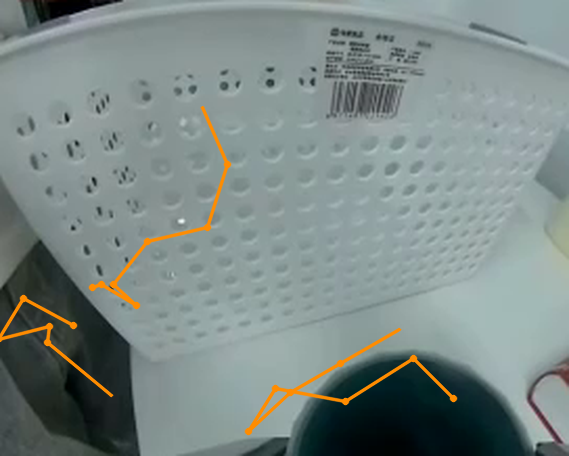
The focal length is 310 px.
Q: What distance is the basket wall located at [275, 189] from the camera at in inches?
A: 6.2 inches.
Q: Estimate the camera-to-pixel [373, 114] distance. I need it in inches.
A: 5.4 inches.
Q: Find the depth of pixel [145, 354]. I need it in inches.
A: 8.9 inches.
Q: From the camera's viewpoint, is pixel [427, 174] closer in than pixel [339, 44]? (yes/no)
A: No.
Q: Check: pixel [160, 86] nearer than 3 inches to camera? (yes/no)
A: No.
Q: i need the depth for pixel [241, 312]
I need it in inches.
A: 8.6 inches.
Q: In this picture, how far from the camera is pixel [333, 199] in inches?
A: 6.7 inches.
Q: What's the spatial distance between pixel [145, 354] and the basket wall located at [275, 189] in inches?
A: 6.3 inches.
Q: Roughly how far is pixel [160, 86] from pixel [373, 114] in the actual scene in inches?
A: 3.4 inches.
